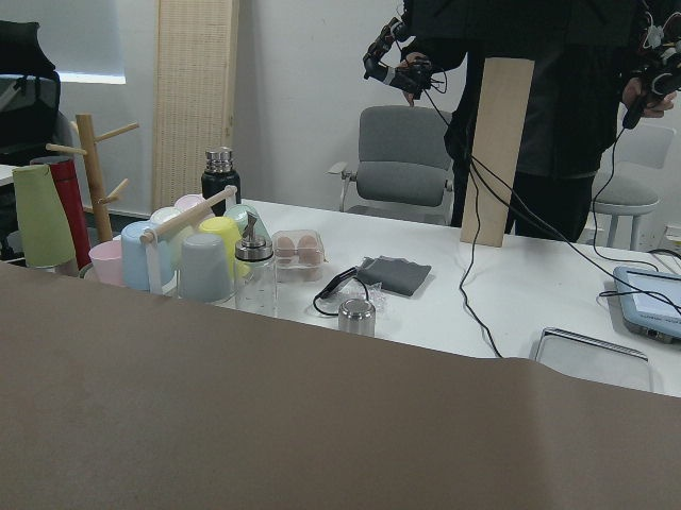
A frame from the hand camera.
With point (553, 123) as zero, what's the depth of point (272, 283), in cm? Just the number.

-57.9

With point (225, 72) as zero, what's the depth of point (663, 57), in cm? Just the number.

-128.0

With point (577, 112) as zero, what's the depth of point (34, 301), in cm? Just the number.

-60.9

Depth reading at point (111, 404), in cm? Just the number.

47.1

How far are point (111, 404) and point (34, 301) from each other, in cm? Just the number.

25.5

